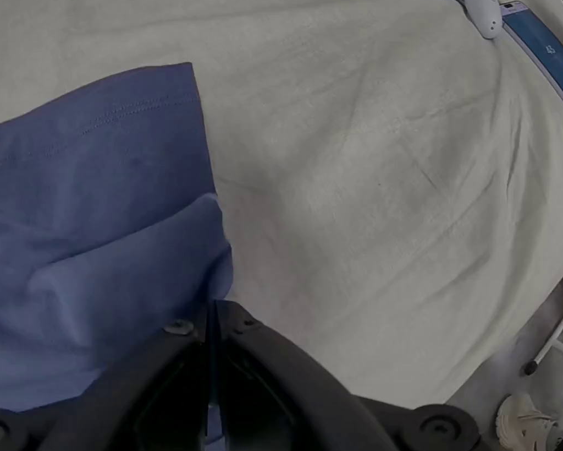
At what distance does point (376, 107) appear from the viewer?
179 mm

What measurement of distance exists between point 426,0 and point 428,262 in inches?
9.92

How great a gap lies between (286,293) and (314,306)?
0.045 ft

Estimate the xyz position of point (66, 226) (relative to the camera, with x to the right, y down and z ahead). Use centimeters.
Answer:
(-10.0, 0.4, 12.4)

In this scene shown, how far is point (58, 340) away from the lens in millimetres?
110

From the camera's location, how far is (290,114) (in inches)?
6.75

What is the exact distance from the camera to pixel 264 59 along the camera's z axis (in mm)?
185

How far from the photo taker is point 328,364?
133mm

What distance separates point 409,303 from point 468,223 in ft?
0.193

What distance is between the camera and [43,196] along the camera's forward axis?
0.122 m

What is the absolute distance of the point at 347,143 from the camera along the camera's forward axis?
0.168 meters

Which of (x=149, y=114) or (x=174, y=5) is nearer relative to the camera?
(x=149, y=114)

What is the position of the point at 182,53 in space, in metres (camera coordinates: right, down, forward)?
(-0.065, -0.116, 0.181)

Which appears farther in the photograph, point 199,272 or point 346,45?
point 346,45

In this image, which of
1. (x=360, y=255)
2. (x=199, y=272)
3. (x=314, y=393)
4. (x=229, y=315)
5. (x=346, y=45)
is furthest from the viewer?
(x=346, y=45)

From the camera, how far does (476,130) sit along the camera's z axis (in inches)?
7.17

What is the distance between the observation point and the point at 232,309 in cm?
10.1

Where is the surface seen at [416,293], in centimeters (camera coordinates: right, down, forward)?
(6.7, 3.5, 14.6)

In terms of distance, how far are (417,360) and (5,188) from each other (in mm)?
223

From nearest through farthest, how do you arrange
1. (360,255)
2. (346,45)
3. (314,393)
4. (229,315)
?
(314,393) < (229,315) < (360,255) < (346,45)

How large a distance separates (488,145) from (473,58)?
90mm

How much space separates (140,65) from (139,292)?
150 mm

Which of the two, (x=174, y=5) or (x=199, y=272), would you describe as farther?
(x=174, y=5)
